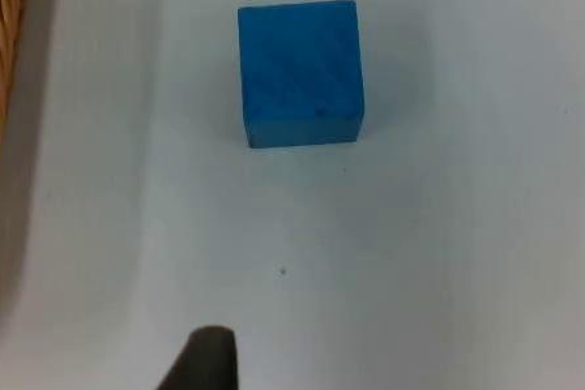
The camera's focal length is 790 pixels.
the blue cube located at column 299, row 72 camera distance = 321 mm
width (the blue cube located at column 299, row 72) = 48 mm
